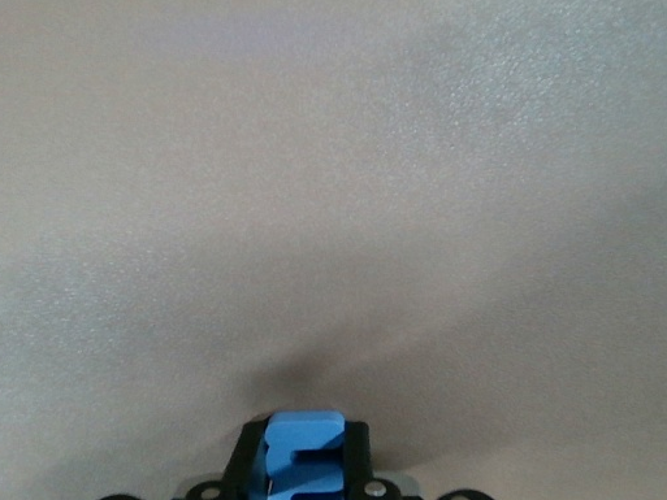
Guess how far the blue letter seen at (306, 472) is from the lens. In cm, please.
Roughly 14.6 centimeters
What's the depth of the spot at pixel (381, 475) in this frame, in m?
Roughly 0.155 meters
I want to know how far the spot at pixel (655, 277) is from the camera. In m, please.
Roughly 0.147 meters
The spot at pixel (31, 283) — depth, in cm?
Roughly 15.2 centimeters
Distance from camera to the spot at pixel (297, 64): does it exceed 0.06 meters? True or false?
True
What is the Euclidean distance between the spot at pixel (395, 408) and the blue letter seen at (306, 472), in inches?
Roughly 1.3 inches
